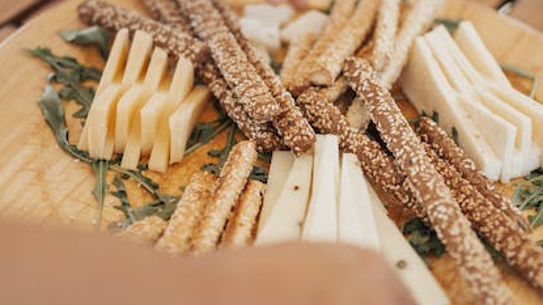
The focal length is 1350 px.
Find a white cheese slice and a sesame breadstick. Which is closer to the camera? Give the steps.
White cheese slice: at (444, 105), depth ≈ 61.0 cm
Sesame breadstick: at (435, 199), depth ≈ 55.1 cm
Depths: 55.1 < 61.0
Closer: sesame breadstick
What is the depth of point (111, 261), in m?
0.409
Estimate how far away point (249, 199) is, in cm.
56.6
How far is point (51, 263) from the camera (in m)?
0.401
